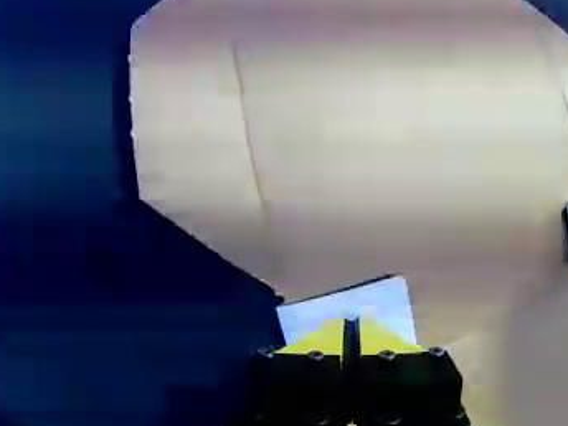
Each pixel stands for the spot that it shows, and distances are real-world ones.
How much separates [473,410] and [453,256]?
0.070m

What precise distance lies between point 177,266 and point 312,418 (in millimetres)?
60

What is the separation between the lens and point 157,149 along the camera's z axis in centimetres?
10.4

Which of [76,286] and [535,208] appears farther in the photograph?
[535,208]

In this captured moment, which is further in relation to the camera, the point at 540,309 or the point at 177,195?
the point at 540,309

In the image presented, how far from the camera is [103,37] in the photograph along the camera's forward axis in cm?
10.8

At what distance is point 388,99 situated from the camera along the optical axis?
122mm

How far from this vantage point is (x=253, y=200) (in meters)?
0.109

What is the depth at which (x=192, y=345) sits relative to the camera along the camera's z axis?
0.336 ft

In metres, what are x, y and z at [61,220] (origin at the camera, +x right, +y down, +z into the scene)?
(-0.075, 0.004, 0.099)

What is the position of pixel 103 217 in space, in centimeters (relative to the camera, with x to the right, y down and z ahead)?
(-5.9, 0.2, 10.2)

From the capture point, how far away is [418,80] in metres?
0.126

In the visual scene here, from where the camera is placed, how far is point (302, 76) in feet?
0.383

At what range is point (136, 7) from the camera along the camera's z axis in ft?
0.366

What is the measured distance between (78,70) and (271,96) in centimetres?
7.5

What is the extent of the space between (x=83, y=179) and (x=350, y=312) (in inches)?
3.90

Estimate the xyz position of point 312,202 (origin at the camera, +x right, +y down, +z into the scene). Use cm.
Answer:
(0.9, -0.3, 11.2)

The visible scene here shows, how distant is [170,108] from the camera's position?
0.106 meters

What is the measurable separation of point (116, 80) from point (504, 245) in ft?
0.544

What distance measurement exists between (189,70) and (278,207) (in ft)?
0.182
